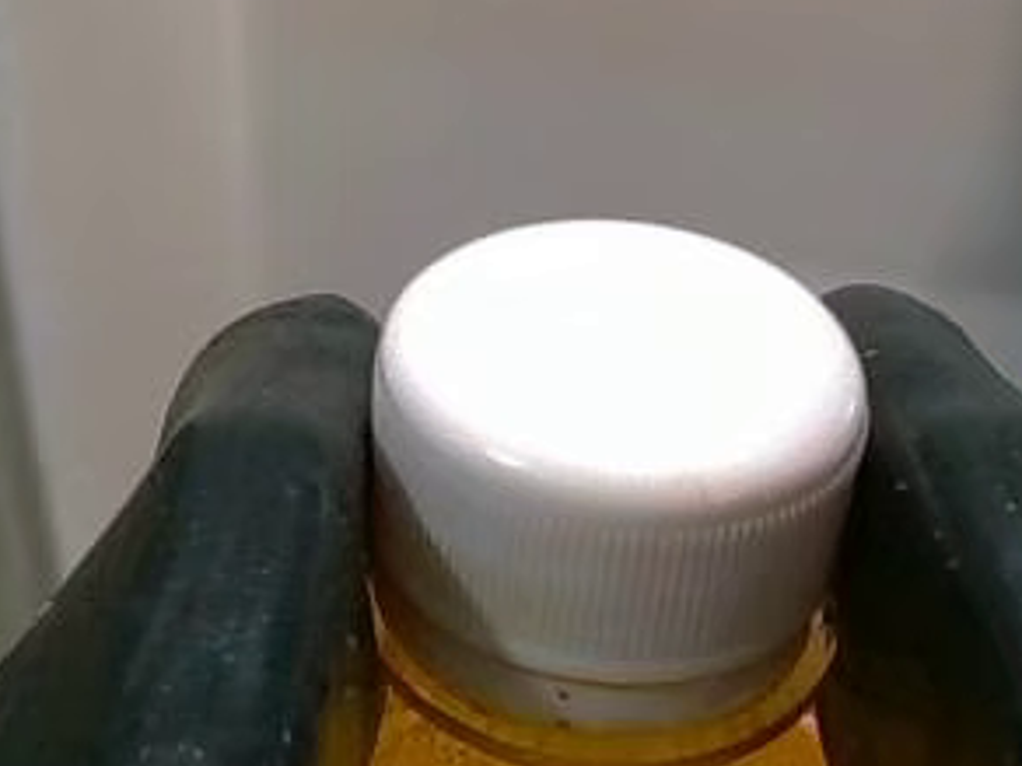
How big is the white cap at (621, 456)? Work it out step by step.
True span ≈ 3.1 cm
Opposite edges: (621, 222), (621, 722)
Apparent span = 722 − 222 = 500 px
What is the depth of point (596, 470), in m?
0.071
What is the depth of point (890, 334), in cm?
8.6
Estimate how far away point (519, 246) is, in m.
0.089
